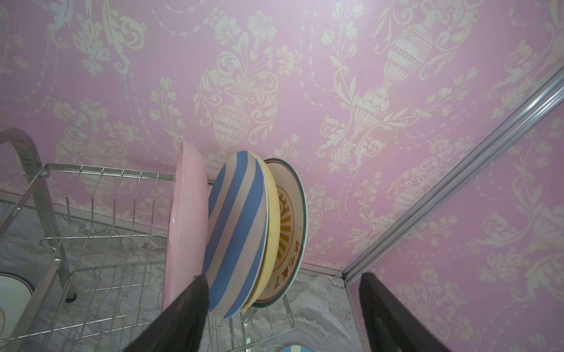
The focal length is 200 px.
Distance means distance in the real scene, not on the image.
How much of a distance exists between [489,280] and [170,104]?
2.618ft

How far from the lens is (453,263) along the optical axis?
0.516 metres

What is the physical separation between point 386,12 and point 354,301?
825 millimetres

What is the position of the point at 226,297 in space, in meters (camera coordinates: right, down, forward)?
(-0.067, 0.141, 0.239)

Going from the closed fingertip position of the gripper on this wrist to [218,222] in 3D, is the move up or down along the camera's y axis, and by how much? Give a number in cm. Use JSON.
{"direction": "down", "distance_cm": 2.4}

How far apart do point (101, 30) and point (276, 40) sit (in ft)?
1.025

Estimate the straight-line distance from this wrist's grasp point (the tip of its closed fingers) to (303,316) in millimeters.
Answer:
629

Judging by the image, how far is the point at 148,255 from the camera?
0.542 metres

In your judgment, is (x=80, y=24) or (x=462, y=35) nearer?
(x=80, y=24)

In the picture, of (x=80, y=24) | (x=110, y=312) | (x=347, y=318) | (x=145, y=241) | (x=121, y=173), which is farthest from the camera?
(x=347, y=318)

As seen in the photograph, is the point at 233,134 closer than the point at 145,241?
Yes

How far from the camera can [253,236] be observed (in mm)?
225

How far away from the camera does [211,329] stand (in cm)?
48.2

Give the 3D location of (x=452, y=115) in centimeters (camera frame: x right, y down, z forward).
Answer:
(40.2, -12.6, 46.7)

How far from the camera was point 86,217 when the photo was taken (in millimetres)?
550

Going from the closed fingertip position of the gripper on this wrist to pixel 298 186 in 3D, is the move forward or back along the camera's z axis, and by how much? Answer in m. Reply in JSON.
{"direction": "forward", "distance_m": 0.161}

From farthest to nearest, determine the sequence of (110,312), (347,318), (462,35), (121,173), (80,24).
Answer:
(347,318) → (110,312) → (462,35) → (80,24) → (121,173)

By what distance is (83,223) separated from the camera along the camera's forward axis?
0.533 m

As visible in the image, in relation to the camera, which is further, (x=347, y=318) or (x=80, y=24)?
(x=347, y=318)

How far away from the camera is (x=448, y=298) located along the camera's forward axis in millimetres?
503

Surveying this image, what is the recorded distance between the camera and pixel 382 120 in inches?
18.42

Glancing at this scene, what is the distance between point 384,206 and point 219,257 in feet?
1.769

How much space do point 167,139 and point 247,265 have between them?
14.94 inches

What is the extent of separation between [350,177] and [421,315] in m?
0.409

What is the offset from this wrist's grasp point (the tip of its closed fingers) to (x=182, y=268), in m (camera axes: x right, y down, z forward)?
(-0.080, 0.020, 0.062)

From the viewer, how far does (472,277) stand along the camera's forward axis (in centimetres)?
47.3

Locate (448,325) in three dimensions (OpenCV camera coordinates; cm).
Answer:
(41.1, 35.4, 48.9)
